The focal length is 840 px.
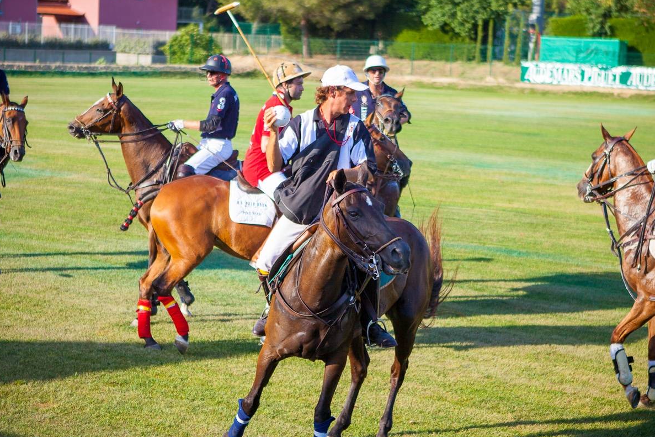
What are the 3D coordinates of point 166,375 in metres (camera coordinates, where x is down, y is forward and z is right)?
(1.49, 8.01, -1.53)

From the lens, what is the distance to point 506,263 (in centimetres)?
1328

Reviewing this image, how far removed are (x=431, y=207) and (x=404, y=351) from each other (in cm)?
1020

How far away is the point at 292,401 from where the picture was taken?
756 cm

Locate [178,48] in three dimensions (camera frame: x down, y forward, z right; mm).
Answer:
(-12296, 61203, -10806)

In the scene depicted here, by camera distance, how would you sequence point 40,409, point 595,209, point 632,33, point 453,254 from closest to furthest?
point 40,409 < point 453,254 < point 595,209 < point 632,33

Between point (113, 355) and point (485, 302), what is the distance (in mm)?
5108

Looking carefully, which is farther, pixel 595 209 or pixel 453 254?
pixel 595 209

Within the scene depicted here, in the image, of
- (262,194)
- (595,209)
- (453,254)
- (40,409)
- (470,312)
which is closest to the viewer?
(40,409)

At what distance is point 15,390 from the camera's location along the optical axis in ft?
24.3

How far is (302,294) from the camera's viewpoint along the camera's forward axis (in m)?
5.93

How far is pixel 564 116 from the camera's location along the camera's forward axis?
3695 centimetres

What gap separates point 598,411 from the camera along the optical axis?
7.74m

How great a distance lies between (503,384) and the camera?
826 centimetres

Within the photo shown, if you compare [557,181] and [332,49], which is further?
[332,49]

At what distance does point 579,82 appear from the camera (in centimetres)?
5176

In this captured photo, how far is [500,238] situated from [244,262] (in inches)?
187

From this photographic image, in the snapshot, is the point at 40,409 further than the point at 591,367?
No

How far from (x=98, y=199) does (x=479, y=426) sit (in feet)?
36.3

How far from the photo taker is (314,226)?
6017 millimetres

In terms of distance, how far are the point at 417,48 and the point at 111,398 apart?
58615 millimetres

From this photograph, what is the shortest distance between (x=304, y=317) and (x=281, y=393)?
208cm

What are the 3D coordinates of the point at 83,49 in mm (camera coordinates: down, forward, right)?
(-11634, 58382, -16889)
